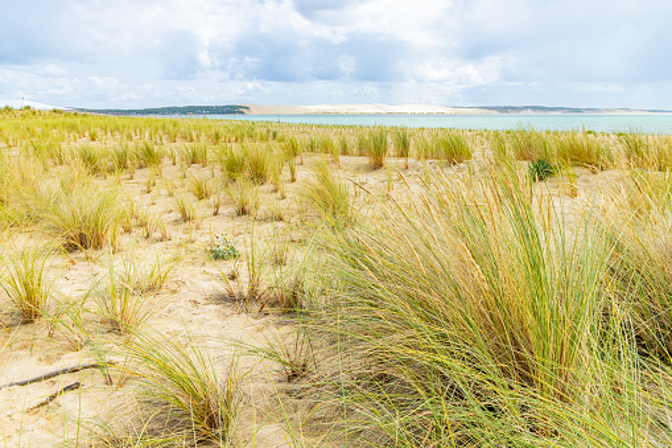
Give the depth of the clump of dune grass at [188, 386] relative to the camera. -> From the lens, the clump of dune grass at [188, 386] is about 185.7 centimetres away.
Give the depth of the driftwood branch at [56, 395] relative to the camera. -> From the lens, the driftwood branch at [56, 395] is about 206.4 centimetres away.
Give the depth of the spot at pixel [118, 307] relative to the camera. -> From the lens, the spot at pixel [118, 307] is about 257.2 centimetres away.
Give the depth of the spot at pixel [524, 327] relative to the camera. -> From the lens, the spot at pixel [524, 327] is about 173.6 centimetres away.
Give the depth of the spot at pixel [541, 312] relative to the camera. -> From the lens, the spot at pixel [541, 312] is about 167.7 centimetres away.
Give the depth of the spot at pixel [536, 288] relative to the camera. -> From the lens, the spot at pixel [536, 288] is about 170.5 centimetres away.
